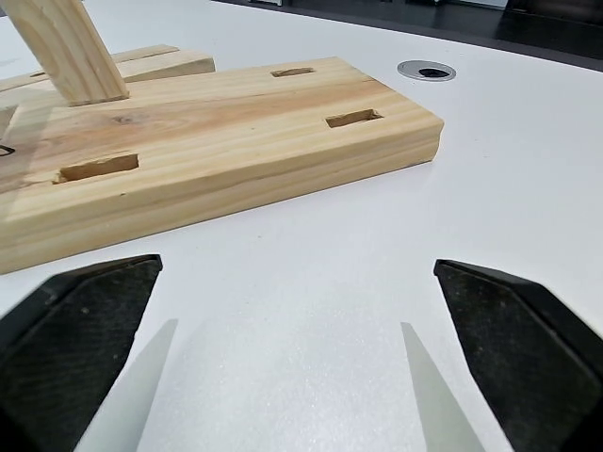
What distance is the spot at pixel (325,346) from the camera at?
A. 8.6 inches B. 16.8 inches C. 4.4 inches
C
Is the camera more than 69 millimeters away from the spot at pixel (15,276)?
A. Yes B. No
A
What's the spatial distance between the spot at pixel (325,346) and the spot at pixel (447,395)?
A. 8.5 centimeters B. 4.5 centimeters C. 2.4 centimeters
B
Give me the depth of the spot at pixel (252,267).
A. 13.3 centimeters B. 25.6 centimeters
A
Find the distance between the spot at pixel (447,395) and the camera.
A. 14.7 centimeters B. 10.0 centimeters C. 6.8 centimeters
B
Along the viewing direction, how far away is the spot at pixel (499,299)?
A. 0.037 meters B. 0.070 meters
B
